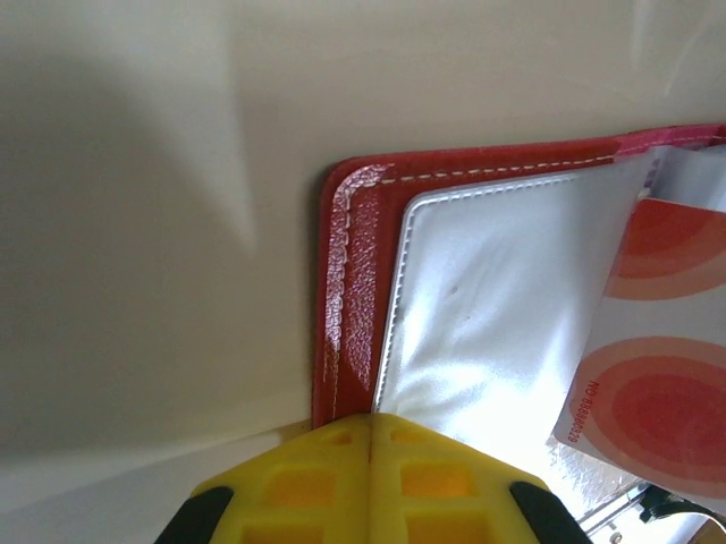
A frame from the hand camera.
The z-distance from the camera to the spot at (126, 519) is 7.5 cm.
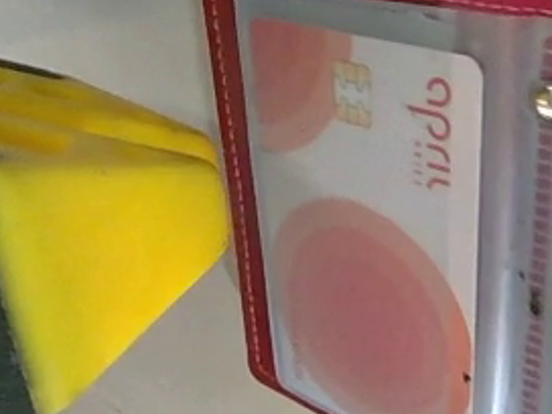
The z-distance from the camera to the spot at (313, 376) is 18.9 cm.
